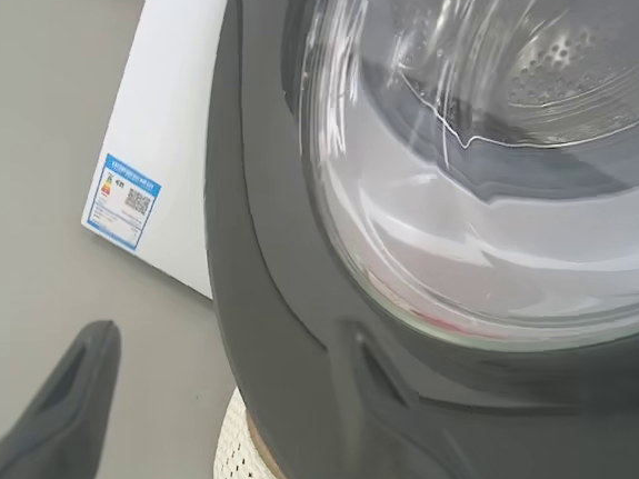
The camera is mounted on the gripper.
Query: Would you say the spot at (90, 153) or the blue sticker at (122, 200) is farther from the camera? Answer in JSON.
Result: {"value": "spot at (90, 153)"}
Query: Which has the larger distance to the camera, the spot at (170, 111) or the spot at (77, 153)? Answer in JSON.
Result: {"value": "spot at (77, 153)"}
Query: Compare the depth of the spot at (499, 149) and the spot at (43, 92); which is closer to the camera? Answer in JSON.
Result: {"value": "spot at (499, 149)"}
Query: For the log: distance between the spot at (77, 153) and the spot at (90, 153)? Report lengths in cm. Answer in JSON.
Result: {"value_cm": 1.9}
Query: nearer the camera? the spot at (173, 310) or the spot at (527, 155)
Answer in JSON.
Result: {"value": "spot at (527, 155)"}
